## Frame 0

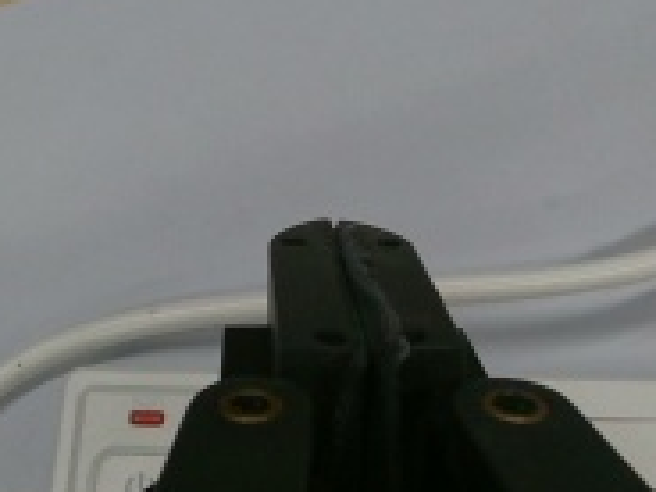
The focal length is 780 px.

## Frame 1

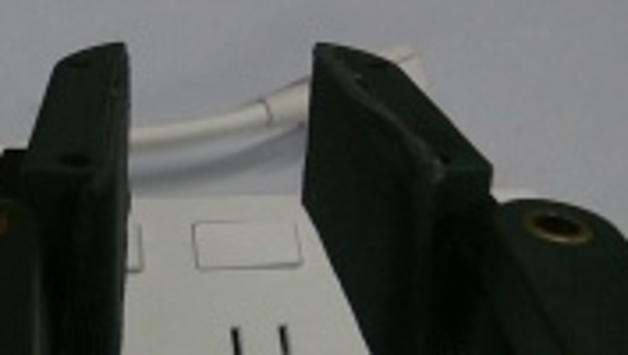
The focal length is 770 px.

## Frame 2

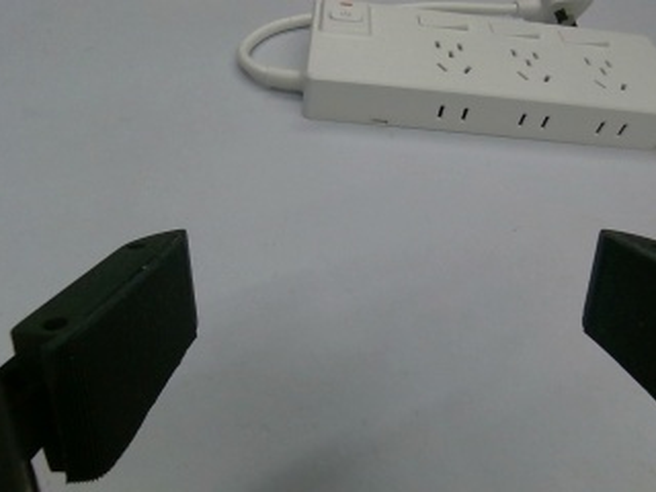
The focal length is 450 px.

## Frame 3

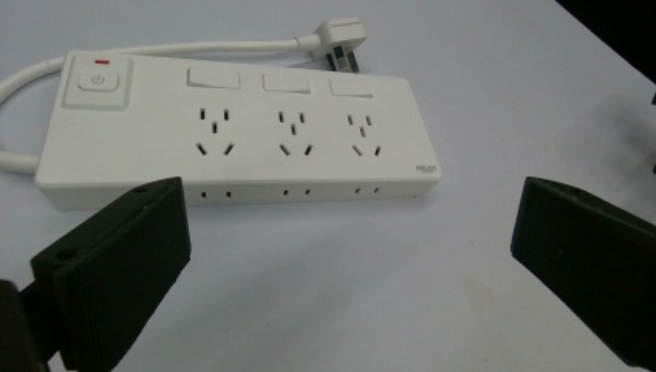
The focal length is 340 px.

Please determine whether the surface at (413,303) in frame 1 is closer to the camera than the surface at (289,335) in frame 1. yes
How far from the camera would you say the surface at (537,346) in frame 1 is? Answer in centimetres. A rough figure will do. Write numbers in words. seven centimetres
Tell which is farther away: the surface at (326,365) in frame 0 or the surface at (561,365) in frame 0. the surface at (561,365) in frame 0
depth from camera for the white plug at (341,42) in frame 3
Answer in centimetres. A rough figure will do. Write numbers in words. twenty-four centimetres
